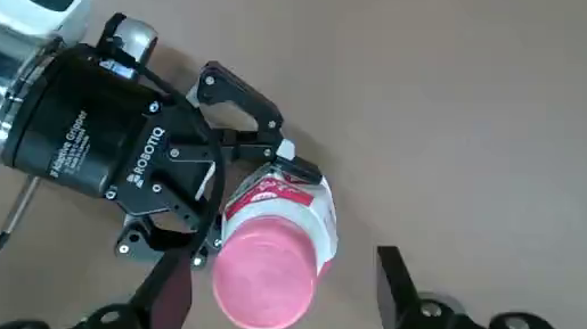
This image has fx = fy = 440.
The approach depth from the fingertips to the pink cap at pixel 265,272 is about 0.9 centimetres.
